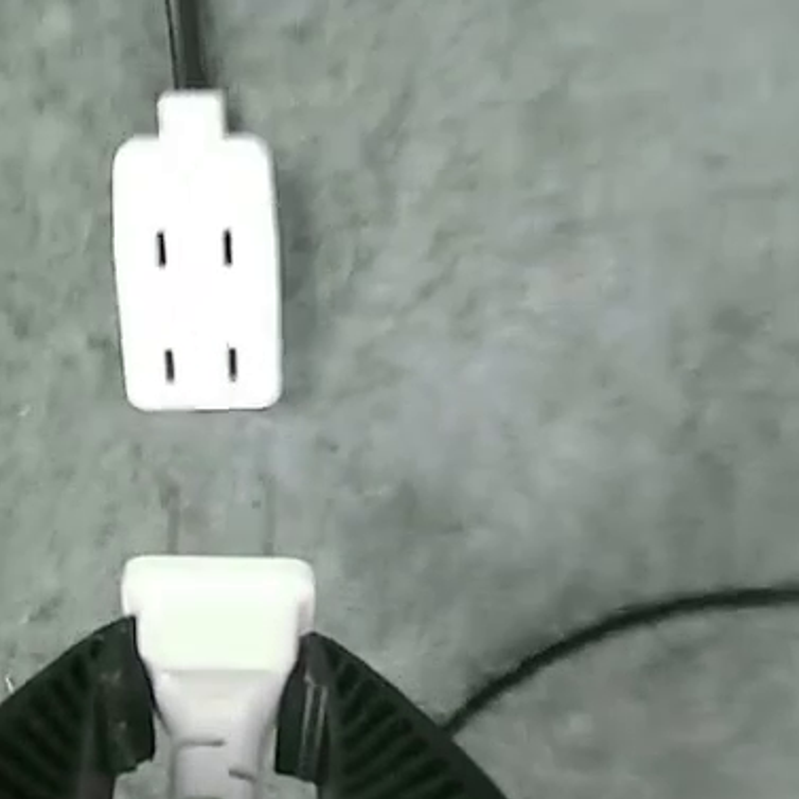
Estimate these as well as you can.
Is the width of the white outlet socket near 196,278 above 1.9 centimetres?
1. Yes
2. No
1
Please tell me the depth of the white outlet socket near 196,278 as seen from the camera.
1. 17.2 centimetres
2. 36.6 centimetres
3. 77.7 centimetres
1
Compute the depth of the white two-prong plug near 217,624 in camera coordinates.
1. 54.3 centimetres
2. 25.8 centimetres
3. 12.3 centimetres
3
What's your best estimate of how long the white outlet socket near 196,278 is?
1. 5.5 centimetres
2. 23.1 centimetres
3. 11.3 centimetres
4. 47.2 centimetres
1
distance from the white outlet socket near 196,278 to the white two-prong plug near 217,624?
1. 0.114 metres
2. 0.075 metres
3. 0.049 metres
2
